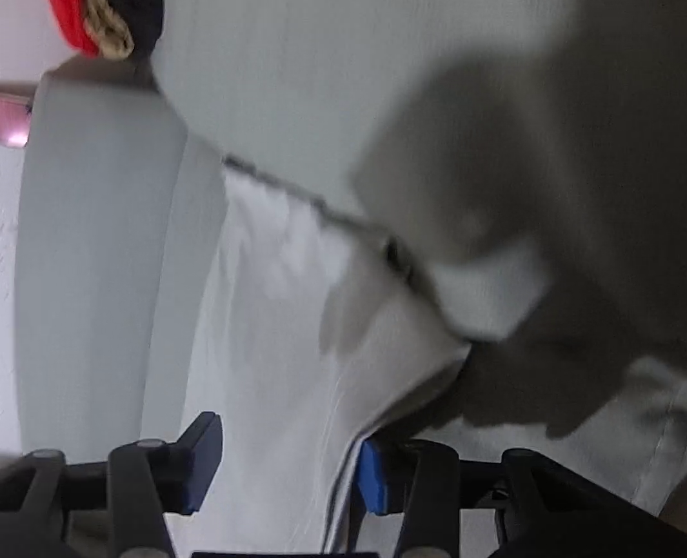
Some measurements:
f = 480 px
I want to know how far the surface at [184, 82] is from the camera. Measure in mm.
Approx. 386 mm.
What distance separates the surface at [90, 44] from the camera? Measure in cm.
Approx. 44.2 cm.
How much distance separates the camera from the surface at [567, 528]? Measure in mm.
Approx. 60 mm.
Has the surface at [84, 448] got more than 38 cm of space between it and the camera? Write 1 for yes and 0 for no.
1
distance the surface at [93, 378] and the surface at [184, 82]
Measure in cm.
Approx. 52.9 cm.
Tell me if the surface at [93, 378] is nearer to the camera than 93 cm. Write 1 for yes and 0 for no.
1
